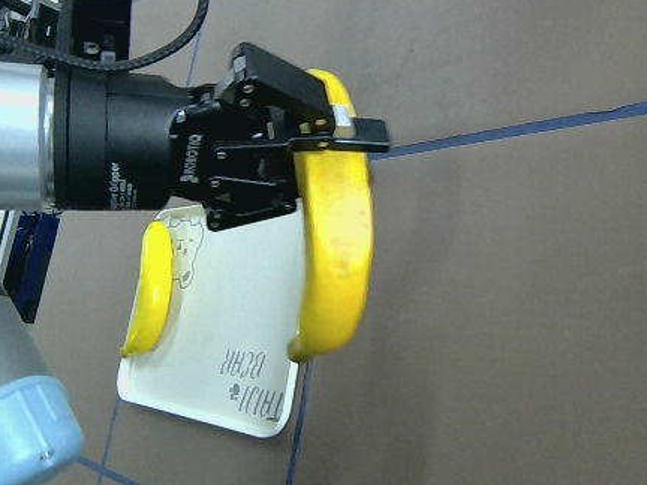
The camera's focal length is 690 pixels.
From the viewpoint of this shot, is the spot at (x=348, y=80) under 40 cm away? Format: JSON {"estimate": false}
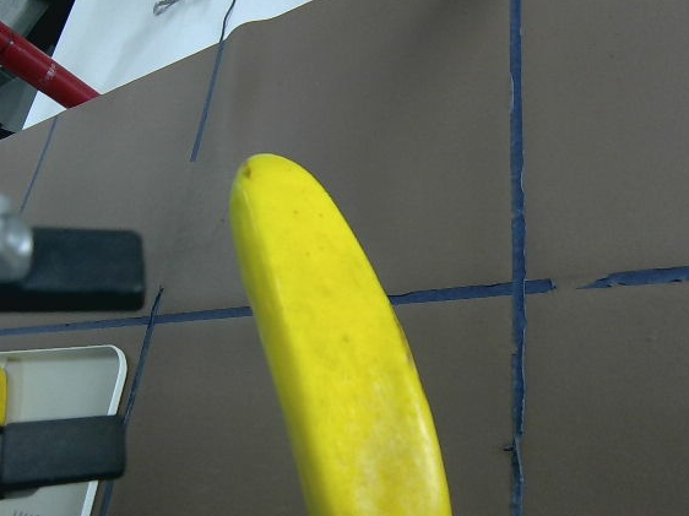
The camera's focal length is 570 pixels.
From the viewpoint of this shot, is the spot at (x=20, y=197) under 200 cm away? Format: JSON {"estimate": true}
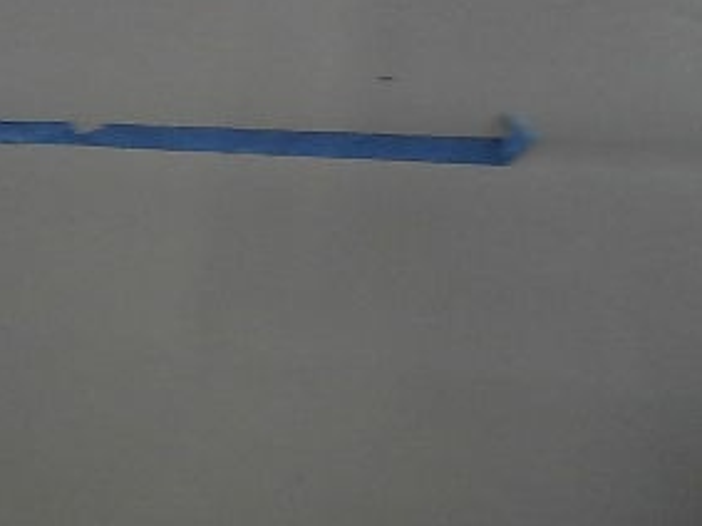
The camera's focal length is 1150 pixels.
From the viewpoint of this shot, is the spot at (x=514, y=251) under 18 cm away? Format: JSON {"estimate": false}
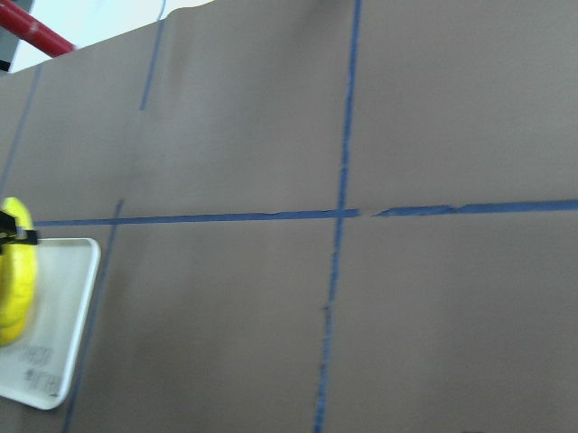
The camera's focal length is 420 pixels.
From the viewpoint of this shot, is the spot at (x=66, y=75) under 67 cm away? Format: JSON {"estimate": false}
